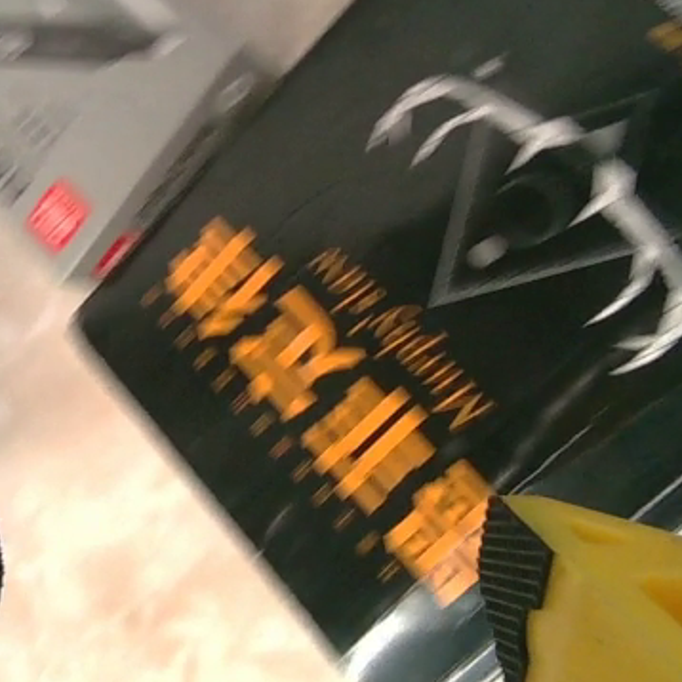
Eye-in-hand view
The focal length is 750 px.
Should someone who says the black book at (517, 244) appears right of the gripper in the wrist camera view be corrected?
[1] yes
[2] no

2

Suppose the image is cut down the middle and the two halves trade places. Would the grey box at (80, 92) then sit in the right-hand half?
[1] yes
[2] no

1

